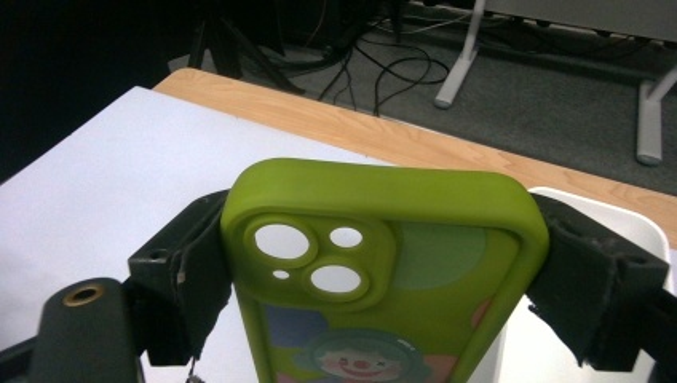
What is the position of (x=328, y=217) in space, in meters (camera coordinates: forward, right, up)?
(0.072, -0.002, -0.006)

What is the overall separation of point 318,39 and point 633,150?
1.36 metres

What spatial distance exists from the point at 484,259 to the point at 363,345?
0.04m

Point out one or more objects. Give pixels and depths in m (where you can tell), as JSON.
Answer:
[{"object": "white bin", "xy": [615, 221]}, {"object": "green phone case", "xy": [384, 272], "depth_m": 0.079}]

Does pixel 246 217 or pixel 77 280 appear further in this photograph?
pixel 77 280

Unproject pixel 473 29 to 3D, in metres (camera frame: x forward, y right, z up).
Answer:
(1.489, 0.585, 0.697)

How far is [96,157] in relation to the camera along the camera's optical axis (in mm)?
454

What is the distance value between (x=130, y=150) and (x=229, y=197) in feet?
1.52

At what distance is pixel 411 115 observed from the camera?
1.46 meters

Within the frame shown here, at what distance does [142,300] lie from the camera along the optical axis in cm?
6.5

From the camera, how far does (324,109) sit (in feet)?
1.74

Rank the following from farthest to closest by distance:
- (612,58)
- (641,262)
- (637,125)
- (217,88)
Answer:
(612,58) > (637,125) > (217,88) > (641,262)

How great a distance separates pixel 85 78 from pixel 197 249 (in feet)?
4.35

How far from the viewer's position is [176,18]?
1.36 meters

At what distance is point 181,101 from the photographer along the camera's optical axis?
0.52m

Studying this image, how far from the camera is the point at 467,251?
76 mm

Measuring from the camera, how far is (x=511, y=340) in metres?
0.29

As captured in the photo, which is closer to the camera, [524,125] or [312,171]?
[312,171]
